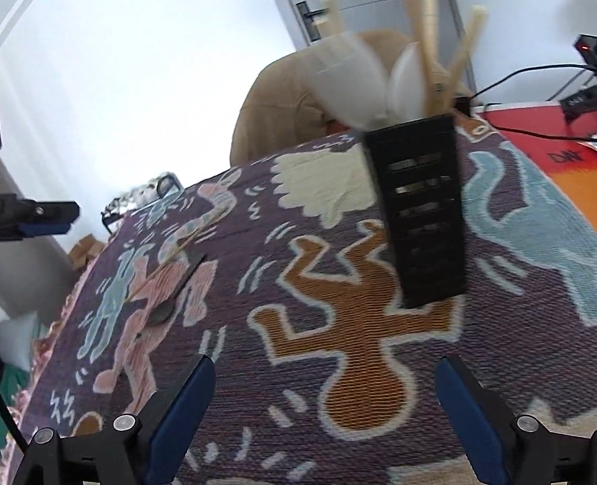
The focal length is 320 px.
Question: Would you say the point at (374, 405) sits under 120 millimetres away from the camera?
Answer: No

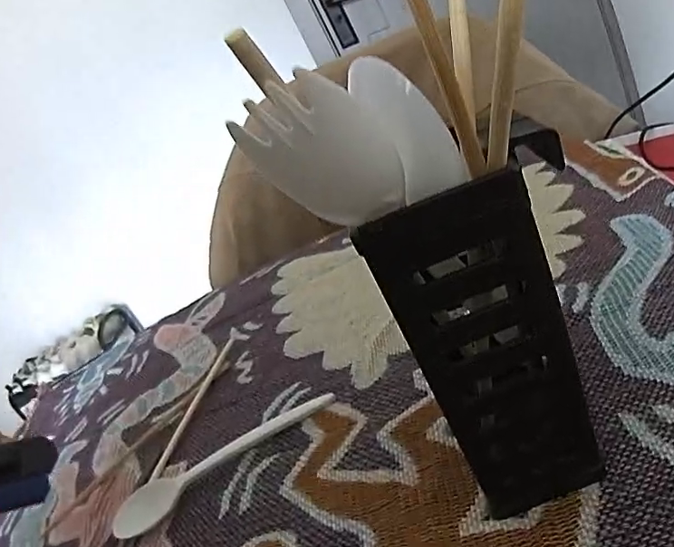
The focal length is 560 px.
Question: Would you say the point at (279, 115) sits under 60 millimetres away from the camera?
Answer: No

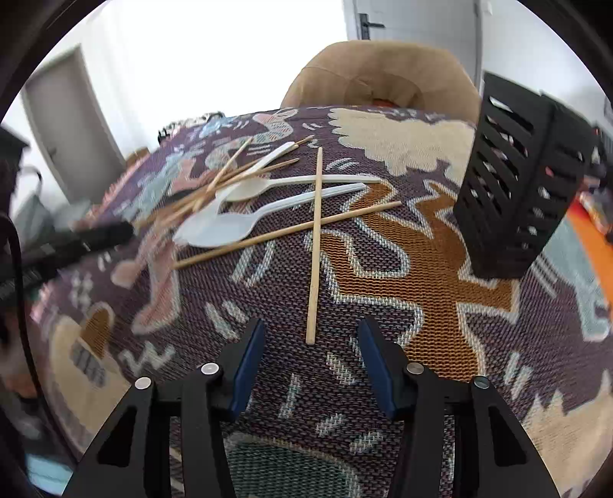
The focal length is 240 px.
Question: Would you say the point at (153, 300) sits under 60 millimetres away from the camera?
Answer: No

